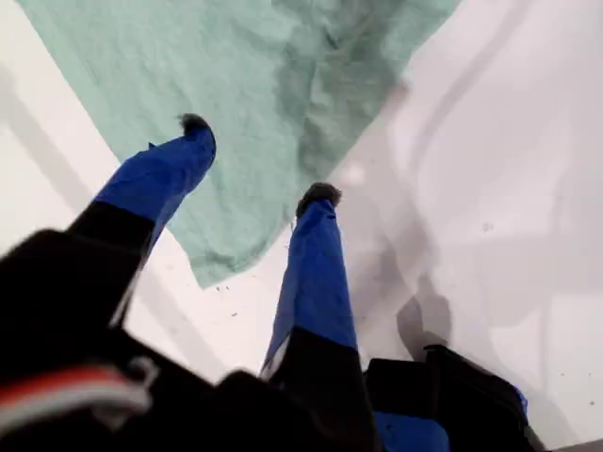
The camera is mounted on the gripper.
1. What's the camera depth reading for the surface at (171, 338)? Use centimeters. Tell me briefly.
Maybe 40.6 cm.
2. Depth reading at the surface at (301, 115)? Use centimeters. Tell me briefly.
28.9 cm.
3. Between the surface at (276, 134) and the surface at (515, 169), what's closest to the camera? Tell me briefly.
The surface at (515, 169) is closer.
